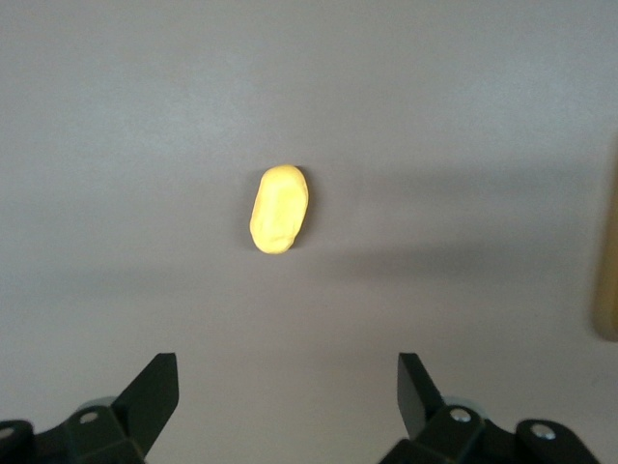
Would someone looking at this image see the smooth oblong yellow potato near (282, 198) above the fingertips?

yes

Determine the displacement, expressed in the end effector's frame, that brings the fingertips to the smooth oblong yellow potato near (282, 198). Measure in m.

left: 0.019 metres, then up: 0.081 metres, then forward: 0.209 metres

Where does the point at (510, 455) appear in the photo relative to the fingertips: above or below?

below

